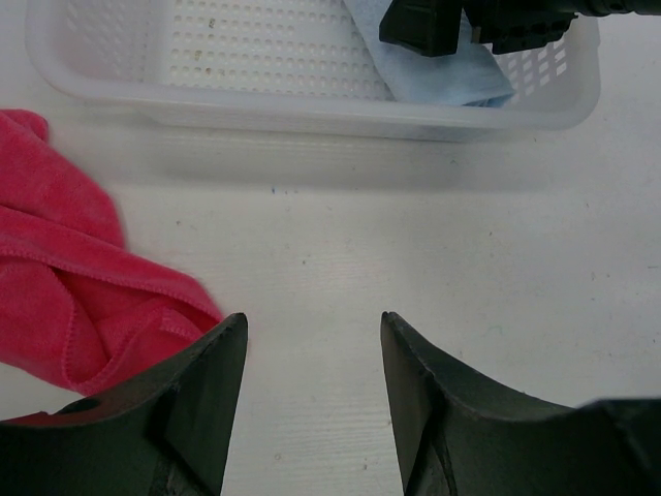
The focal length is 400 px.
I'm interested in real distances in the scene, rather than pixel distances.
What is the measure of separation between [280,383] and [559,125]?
0.261m

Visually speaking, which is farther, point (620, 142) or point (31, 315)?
point (620, 142)

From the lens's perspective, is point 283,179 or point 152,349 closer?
point 152,349

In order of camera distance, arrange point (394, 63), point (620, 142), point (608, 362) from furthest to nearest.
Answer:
point (620, 142)
point (608, 362)
point (394, 63)

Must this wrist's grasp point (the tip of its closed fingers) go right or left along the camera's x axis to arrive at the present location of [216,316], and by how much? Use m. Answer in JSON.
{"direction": "left", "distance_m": 0.077}

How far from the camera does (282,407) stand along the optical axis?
29.6cm

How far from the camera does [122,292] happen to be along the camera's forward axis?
0.273m

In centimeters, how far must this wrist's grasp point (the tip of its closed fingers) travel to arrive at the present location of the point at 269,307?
16.6

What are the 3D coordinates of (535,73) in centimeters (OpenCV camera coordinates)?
(14.8, -13.3, 29.8)

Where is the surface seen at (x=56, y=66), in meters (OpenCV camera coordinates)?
(-0.152, -0.100, 0.215)

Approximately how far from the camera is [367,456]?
0.298m

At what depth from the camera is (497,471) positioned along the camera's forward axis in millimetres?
55

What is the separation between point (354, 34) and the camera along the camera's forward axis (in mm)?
361

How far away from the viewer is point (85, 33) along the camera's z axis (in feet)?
0.841

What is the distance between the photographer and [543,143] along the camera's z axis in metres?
0.371

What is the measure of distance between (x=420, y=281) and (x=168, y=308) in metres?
0.191

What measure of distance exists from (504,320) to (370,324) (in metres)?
0.114

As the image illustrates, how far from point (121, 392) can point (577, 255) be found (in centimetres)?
37.7

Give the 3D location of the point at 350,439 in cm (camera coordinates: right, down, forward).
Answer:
(1.0, 14.0, 29.8)

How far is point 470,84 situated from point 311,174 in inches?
5.38

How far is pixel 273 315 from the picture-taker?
1.006 ft

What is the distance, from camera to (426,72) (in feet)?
0.969

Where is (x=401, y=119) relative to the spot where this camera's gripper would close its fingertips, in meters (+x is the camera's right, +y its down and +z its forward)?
(0.048, -0.106, 0.099)

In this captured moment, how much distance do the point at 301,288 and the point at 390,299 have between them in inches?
2.84

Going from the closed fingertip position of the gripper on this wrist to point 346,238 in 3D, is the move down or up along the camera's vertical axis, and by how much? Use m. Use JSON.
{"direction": "up", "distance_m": 0.035}

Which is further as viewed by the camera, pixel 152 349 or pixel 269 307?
pixel 269 307

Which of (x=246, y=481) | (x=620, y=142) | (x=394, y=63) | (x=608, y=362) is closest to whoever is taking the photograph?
(x=246, y=481)
